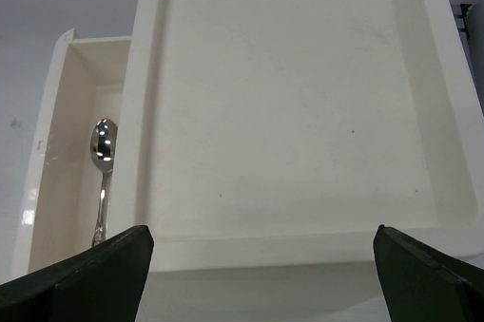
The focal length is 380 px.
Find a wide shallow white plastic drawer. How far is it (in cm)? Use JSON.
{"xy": [300, 114], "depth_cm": 22.9}
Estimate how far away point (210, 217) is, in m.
0.202
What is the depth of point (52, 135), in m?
0.330
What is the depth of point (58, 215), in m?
0.325
